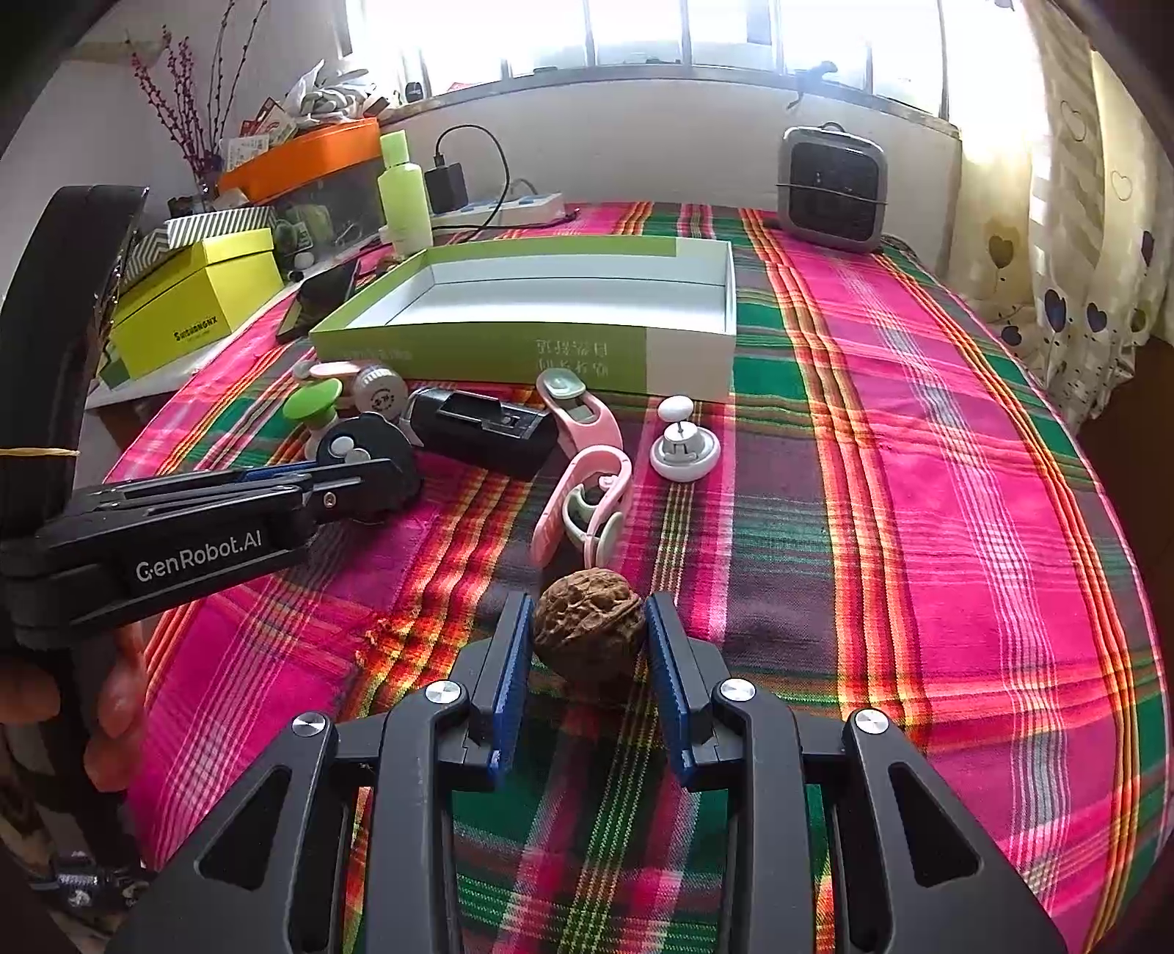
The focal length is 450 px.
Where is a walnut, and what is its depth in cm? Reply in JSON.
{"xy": [588, 621], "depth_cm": 10.5}
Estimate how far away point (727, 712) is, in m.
0.07
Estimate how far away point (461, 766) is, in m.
0.06
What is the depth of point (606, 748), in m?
0.10
